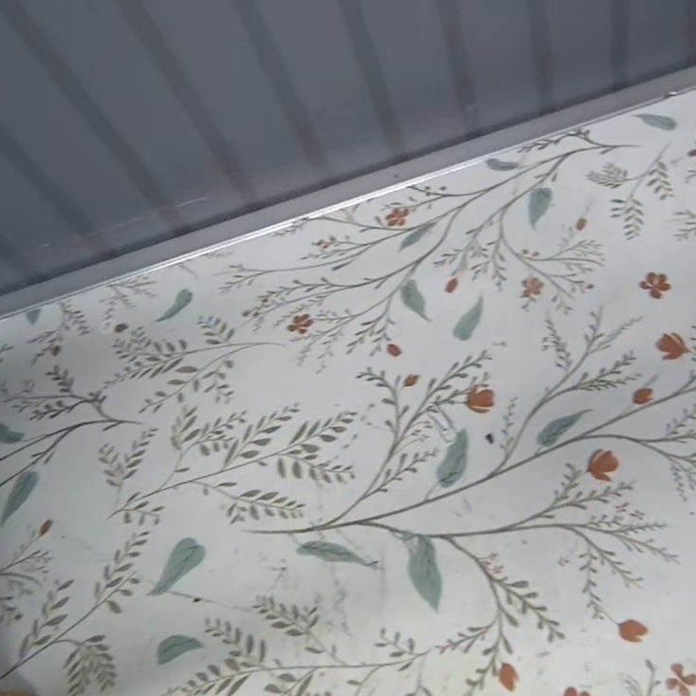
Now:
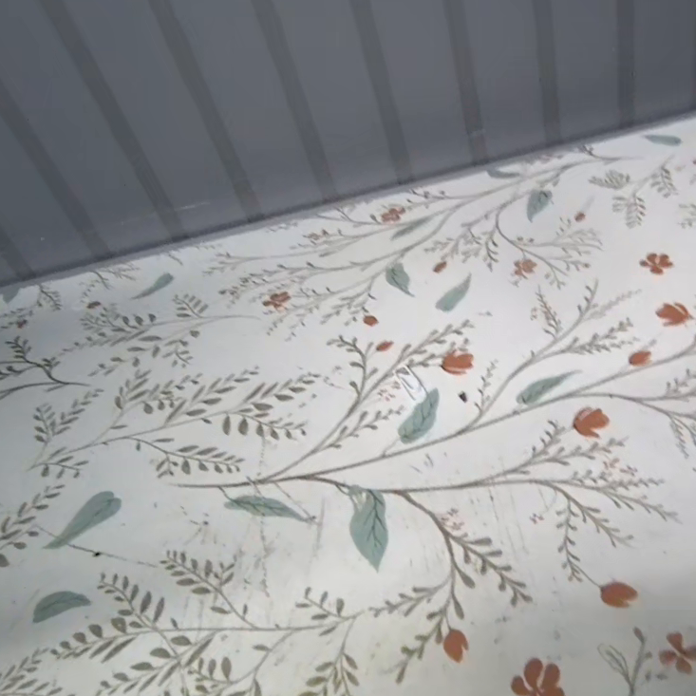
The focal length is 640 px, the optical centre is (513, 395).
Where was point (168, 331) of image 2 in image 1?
[202, 361]
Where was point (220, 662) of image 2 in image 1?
[323, 695]
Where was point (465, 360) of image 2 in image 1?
[487, 397]
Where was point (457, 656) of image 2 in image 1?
[510, 686]
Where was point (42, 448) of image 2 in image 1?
[117, 493]
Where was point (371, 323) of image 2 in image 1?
[395, 353]
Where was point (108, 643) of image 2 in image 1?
[227, 681]
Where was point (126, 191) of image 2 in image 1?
[123, 196]
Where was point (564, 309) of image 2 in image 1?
[572, 338]
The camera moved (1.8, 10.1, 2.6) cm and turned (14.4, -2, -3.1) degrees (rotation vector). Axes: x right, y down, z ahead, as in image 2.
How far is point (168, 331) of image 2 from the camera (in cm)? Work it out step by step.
In image 1: (202, 361)
Lens distortion: small
Without the rotation = (202, 361) rotated by (-14.4, 2, 3.1) degrees = (223, 506)
Parallax in y = 506 - 331 = 175 px
Pixels from centre = 506 - 395 = 111 px
Depth = (focal length * move down - pixels from centre * move ahead) / parallax = (640 * 10.1 - 111 * 2.6) / 175 = (6464 - 288.6) / 175 = 6175.4 / 175 = 35.3 cm
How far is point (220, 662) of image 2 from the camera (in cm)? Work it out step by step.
In image 1: (323, 695)
Lens distortion: small, but non-square pixels can throw off triangulation
Depth ≈ 22.5 cm
